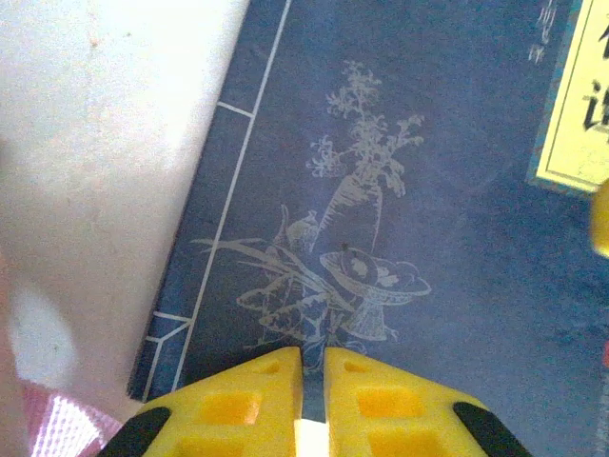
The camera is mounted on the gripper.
In which direction and by how much should the end effector translate sideways to align with the blue cover seen at <428, 190>?
Right by 3.1 centimetres.
What's the forward offset of the blue cover seen at <428, 190> from the fingertips along the tool axis?
2.5 centimetres.
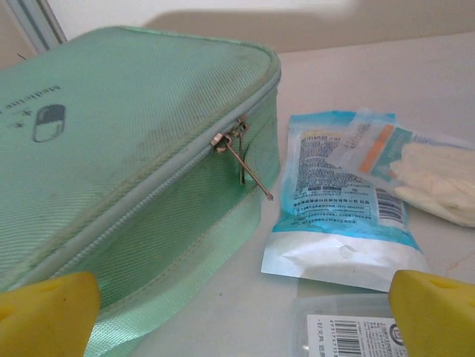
In which direction and by how much should the end effector translate sideways to align with the sealed packets seen at <341, 193>?
Right by 6.4 centimetres.
What's the forward offset of the sealed packets seen at <341, 193> from the fingertips along the tool axis?
9.6 centimetres.
